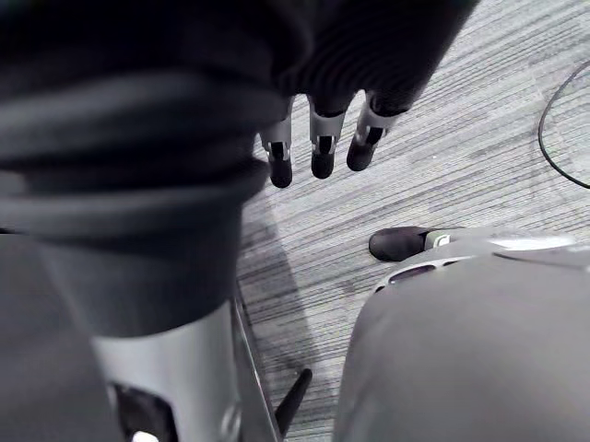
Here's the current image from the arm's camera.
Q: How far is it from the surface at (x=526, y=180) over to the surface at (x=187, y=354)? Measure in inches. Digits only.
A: 24.5
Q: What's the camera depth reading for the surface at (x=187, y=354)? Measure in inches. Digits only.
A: 2.5
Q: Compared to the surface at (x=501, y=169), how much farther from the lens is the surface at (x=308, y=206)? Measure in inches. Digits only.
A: 5.6
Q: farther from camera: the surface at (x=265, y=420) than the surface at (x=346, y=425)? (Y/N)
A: Y
